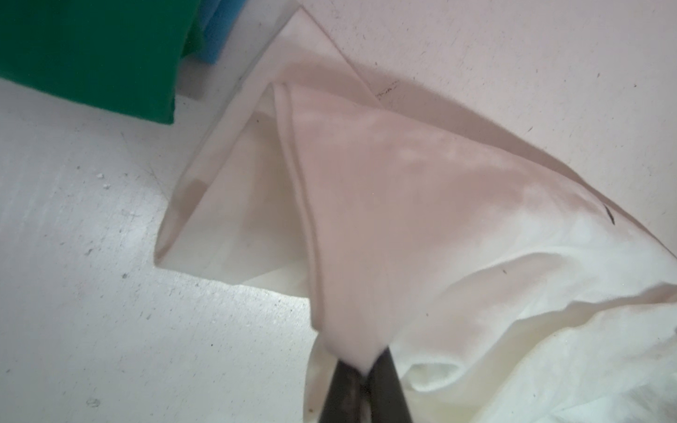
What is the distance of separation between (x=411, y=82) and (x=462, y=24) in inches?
1.56

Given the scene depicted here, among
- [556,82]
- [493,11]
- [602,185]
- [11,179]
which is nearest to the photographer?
[11,179]

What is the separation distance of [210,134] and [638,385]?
366mm

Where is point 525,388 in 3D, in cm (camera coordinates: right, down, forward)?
(12.7, 11.1, 21.4)

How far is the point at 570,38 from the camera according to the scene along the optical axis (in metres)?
0.17

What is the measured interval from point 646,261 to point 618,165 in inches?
3.07

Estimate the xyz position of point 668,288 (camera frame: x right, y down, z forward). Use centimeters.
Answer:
(27.6, 6.0, 24.9)

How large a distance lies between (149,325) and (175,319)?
0.037 feet

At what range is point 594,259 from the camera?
207 mm

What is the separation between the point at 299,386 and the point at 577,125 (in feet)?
0.74

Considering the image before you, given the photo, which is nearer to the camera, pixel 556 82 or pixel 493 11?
pixel 493 11

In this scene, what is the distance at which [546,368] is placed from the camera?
0.22 m

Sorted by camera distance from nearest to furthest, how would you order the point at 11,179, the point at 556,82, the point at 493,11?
the point at 11,179 < the point at 493,11 < the point at 556,82

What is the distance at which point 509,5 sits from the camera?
15.4 cm

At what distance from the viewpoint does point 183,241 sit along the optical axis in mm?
150

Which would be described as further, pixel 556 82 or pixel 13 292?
pixel 556 82

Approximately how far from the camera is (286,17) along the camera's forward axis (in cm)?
13.3

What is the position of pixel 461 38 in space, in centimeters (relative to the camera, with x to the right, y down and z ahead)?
(6.4, -8.5, 15.3)

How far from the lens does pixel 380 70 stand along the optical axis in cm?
14.9

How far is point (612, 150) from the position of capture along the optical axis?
20.0cm

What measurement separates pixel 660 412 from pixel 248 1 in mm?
429

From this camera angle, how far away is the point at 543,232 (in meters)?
0.17

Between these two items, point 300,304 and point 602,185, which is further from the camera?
point 602,185
